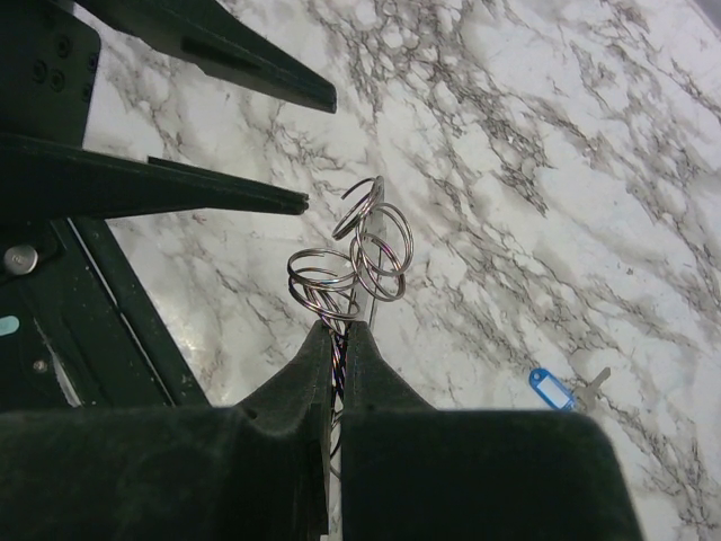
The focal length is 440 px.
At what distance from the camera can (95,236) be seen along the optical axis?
0.424 meters

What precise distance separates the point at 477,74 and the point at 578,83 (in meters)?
0.118

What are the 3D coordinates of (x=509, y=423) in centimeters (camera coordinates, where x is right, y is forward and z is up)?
(1.1, 3.2, -1.1)

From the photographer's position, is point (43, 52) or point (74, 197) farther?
point (43, 52)

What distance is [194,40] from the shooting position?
0.114m

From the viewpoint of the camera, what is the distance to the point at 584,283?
0.445m

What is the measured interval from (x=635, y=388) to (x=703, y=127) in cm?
31.0

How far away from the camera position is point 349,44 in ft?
1.590

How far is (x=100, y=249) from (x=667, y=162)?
60.0 cm

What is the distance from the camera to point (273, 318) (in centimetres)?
41.7

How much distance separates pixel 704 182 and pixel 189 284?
555mm

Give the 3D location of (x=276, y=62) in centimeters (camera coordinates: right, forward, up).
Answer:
(-2.5, 12.7, 6.1)

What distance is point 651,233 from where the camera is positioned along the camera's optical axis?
0.462 meters

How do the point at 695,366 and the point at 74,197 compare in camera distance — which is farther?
the point at 695,366

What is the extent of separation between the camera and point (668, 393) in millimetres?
427

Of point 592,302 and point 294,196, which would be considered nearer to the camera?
point 294,196

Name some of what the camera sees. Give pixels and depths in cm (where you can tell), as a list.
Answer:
- keyring (363,262)
- small blue tag (552,387): 41.8 cm
- silver key (594,386): 42.4 cm

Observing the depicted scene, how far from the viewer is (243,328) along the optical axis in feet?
1.355
